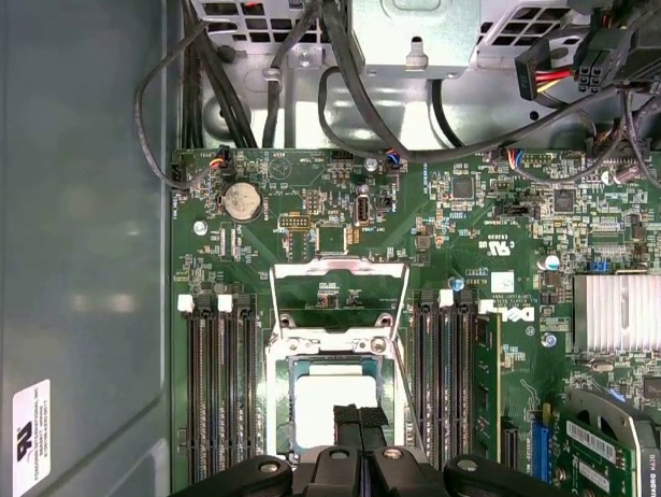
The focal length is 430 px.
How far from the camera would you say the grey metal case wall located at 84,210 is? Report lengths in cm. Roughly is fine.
The depth is 15 cm.
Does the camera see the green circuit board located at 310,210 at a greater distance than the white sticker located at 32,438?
Yep.
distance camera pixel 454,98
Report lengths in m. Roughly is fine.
0.25 m, roughly.
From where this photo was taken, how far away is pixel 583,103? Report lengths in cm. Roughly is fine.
22 cm.
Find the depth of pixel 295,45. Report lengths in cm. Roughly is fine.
About 25 cm from the camera.
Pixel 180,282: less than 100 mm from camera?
Nope.
